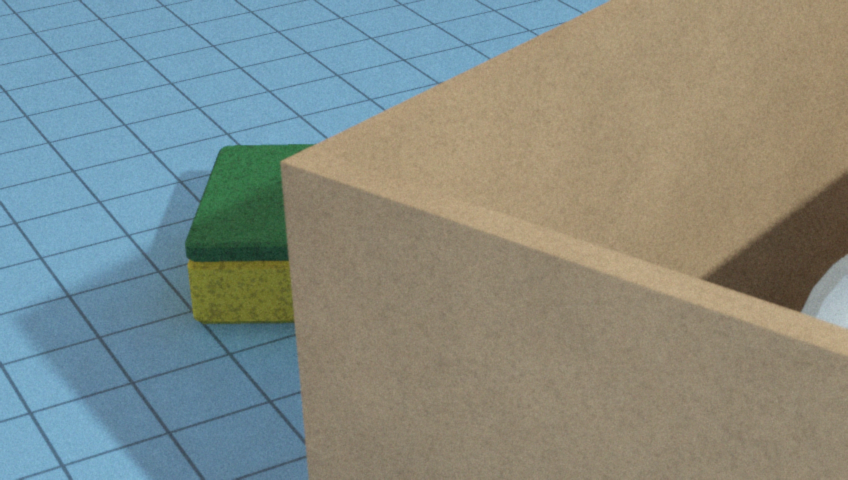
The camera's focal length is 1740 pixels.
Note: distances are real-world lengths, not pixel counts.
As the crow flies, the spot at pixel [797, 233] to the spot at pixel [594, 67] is twelve centimetres.
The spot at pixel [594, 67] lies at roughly thirty-six centimetres from the camera.
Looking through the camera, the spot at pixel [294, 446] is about forty-four centimetres away.
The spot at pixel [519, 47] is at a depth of thirty-five centimetres.
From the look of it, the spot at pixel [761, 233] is forty-four centimetres from the camera.
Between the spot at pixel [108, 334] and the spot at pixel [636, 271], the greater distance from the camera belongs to the spot at pixel [108, 334].
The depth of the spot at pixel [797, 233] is forty-six centimetres.
